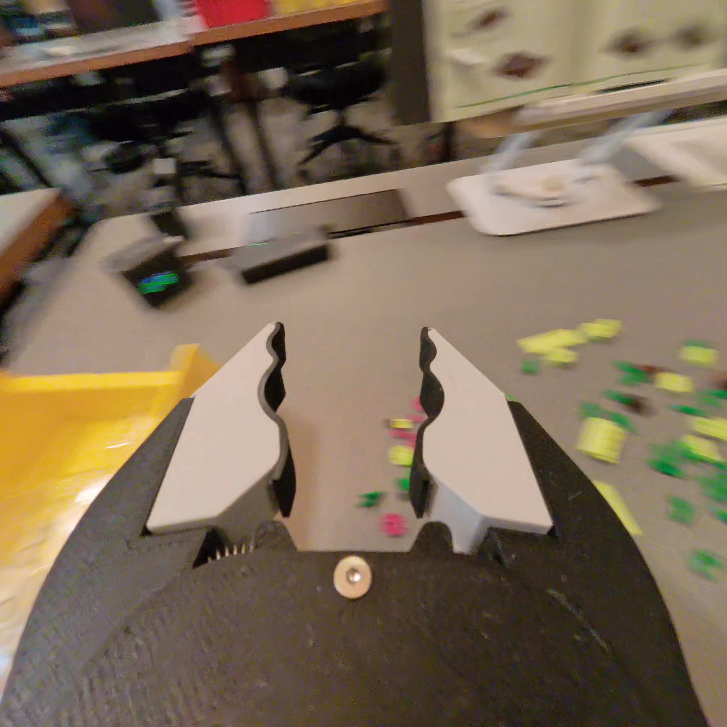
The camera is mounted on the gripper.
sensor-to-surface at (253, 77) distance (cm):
305.9
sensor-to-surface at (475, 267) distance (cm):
38.9
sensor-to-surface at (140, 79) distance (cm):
126.0
